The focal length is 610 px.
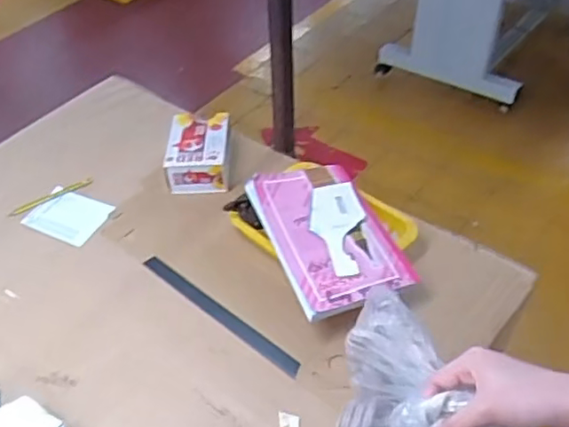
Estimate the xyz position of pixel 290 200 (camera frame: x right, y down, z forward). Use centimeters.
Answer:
(0.7, -2.1, 95.6)

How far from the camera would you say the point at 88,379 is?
822mm

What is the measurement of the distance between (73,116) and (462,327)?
822 millimetres

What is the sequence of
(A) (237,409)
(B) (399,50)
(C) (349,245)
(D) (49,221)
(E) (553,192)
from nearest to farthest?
(A) (237,409)
(C) (349,245)
(D) (49,221)
(E) (553,192)
(B) (399,50)

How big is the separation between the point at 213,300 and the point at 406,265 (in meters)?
0.29

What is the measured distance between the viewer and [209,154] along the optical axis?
1060 mm

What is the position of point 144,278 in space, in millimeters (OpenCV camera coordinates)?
(-223, 103, 946)

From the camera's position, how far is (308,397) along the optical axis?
80.3 cm

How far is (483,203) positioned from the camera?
6.808 ft

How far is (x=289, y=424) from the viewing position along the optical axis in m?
0.77

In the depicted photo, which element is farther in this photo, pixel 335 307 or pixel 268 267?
pixel 268 267

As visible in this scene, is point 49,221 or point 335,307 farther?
point 49,221

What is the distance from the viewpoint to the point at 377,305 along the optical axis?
0.66 metres

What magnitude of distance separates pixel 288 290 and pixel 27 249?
0.46 metres

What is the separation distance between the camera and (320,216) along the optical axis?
92.4 centimetres

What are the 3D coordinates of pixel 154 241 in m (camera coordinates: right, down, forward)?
(-0.216, 0.047, 0.985)

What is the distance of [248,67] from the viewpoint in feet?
9.18

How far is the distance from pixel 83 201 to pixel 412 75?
1.89 m

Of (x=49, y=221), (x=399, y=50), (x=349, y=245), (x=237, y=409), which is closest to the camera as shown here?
(x=237, y=409)

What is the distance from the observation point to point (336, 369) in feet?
2.71

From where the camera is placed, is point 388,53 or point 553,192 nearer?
point 553,192

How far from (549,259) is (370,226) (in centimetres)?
126.2

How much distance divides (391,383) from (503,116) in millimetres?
1920
